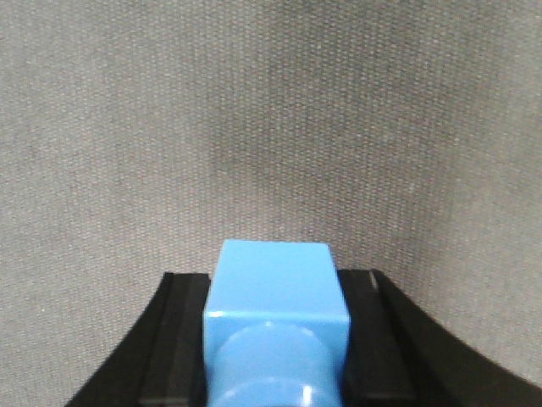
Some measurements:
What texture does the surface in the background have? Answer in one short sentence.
It has a fine woven texture, like fabric.

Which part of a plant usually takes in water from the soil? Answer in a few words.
The roots

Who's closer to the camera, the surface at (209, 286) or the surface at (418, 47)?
The surface at (209, 286)

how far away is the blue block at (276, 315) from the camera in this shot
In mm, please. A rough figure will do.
81 mm

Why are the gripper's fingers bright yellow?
They aren't yellow; they're black.

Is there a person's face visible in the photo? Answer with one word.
No

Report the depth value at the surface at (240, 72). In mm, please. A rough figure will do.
164 mm

